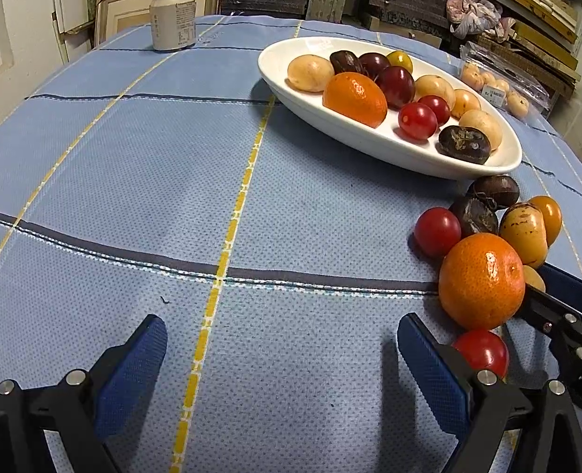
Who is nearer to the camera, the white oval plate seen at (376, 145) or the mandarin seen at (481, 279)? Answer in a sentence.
When the white oval plate seen at (376, 145) and the mandarin seen at (481, 279) are compared by distance to the camera, the closer is the mandarin.
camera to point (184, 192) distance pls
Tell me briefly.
The range from the camera to point (184, 192) is 16 cm.
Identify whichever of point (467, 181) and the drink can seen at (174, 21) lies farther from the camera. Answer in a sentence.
Seen from the camera, of point (467, 181) and the drink can seen at (174, 21) the further one is the drink can seen at (174, 21).
